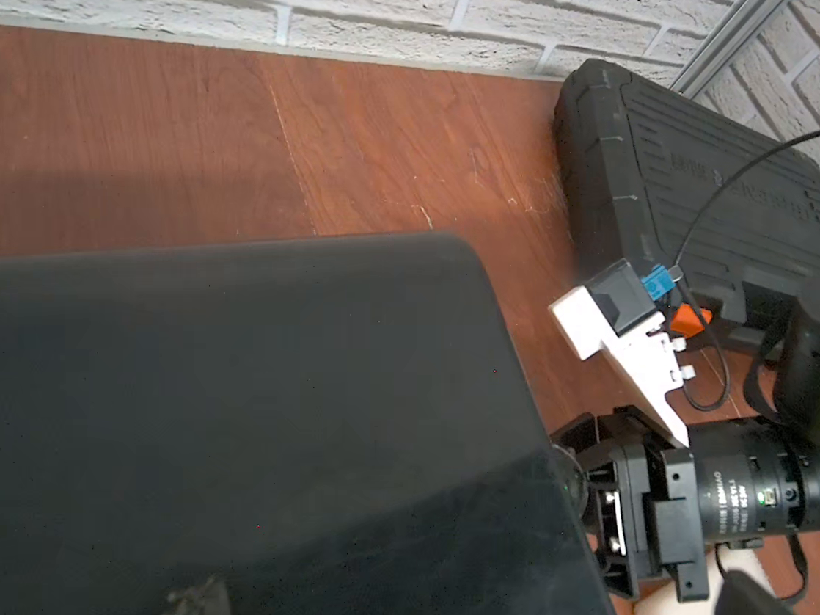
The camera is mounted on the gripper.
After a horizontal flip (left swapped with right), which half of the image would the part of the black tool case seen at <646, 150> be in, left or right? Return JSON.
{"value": "left"}

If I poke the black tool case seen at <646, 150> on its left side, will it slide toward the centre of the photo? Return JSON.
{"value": "no"}

